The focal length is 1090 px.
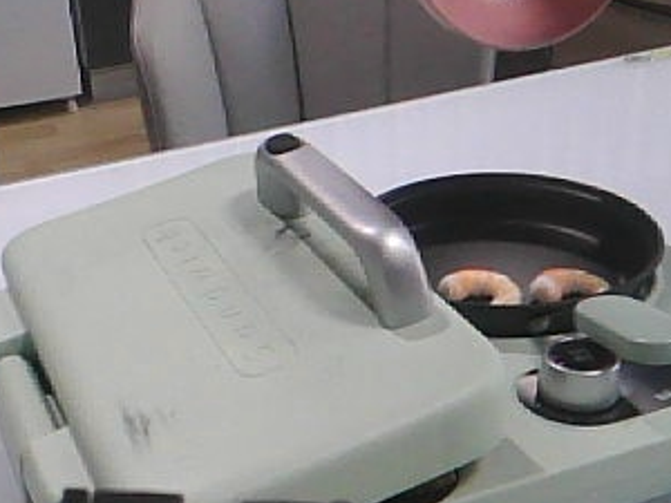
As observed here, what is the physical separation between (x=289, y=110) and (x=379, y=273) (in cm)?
107.5

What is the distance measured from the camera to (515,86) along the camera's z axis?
1.073 meters

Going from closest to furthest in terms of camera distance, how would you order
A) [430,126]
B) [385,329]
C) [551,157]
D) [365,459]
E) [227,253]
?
[365,459], [385,329], [227,253], [551,157], [430,126]

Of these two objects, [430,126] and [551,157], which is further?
[430,126]

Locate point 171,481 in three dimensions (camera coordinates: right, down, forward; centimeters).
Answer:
(-5.9, 8.4, 39.1)

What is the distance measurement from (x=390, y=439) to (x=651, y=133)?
0.618 metres

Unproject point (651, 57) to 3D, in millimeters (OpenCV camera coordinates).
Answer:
(307, -189, 1134)

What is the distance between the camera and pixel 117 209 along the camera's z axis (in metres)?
0.567

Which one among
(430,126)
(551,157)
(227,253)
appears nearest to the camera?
(227,253)

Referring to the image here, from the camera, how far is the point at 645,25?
1839 millimetres

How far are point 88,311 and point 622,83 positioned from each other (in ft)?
2.334

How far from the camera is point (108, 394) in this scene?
0.437 metres

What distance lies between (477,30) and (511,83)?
20.84 inches

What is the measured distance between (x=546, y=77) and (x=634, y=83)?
0.080 m

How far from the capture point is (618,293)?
54.9 centimetres

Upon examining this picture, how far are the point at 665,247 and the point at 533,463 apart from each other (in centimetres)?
21.7

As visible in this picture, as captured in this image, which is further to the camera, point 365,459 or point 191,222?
point 191,222

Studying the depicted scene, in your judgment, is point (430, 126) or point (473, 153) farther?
point (430, 126)

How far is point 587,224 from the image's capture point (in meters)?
0.646

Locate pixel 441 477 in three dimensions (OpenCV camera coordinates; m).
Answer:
(0.042, 0.090, 0.441)

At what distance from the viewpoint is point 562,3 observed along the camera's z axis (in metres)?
0.572

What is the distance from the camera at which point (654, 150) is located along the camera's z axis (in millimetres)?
915

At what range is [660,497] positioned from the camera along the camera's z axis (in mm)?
524
